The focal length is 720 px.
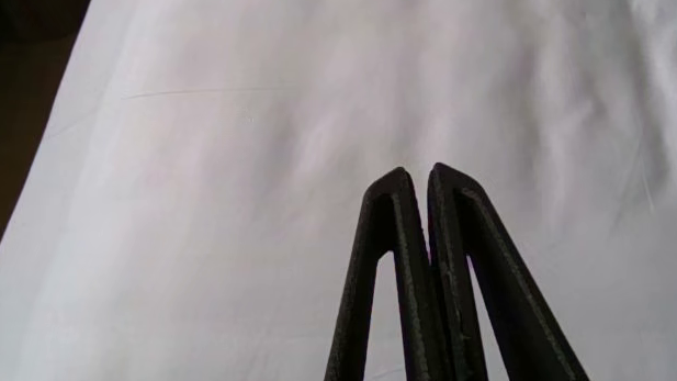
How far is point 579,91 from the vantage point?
14.89 inches

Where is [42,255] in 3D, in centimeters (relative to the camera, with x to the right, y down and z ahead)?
(-12.5, 2.8, 30.2)

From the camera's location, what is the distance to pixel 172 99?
1.206ft

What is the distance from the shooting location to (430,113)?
1.200 feet

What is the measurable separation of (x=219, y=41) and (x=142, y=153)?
0.090m

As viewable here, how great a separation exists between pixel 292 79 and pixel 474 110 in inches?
3.80

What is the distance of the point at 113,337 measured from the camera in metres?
0.281

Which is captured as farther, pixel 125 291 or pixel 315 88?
pixel 315 88

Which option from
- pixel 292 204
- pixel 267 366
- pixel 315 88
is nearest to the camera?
pixel 267 366

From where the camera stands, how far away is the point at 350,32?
1.337 ft

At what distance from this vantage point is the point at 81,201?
32.2 centimetres

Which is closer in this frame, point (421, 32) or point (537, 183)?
point (537, 183)

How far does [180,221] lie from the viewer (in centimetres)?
31.7

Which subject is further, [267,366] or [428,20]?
[428,20]

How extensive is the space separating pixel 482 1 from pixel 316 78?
122 mm

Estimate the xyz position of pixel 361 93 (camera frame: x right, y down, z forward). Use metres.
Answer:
(0.012, -0.050, 0.375)

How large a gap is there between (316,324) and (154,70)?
6.84 inches

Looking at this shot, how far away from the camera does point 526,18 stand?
0.419 m

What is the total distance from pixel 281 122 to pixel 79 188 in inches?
3.95

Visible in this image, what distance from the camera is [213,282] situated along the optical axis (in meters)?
0.298

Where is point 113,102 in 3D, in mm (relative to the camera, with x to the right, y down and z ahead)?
(-114, -44, 365)

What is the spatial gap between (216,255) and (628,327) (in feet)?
0.574

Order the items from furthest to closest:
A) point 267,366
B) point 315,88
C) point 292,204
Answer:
point 315,88
point 292,204
point 267,366
